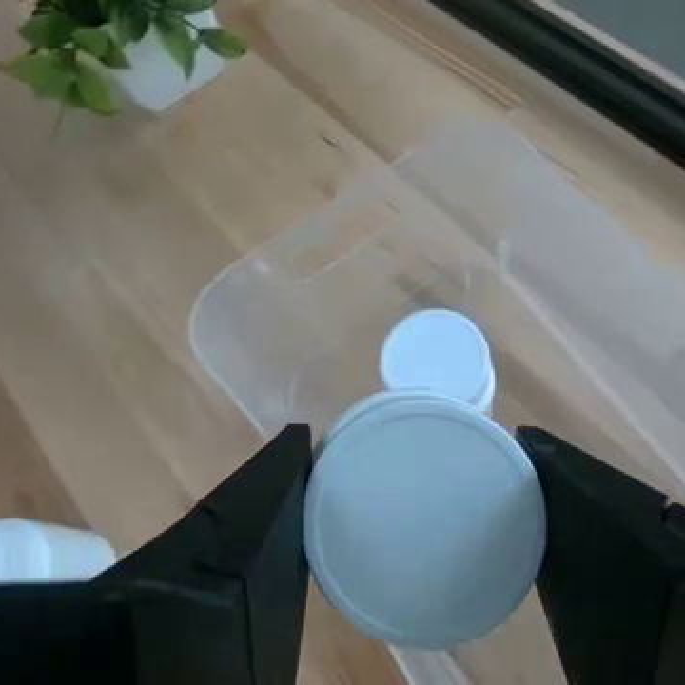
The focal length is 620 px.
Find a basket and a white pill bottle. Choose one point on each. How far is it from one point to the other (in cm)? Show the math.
Basket: at (659, 362), depth ≈ 26.2 cm
White pill bottle: at (425, 514), depth ≈ 8.2 cm
Gap in the image plane ≈ 11.8 cm
Depth gap = 26.2 - 8.2 = 18.0 cm
Distance = √(gap in the image plane² + depth gap²) = √(11.8² + 18.0²) = 21.5 cm
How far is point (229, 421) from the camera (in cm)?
28.5
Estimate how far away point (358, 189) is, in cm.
32.2
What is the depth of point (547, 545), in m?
0.087
